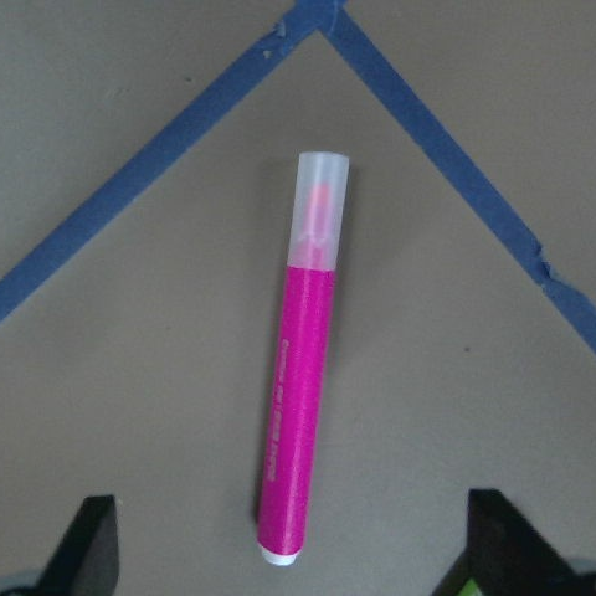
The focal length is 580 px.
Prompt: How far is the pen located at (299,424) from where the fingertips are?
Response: 0.03 m

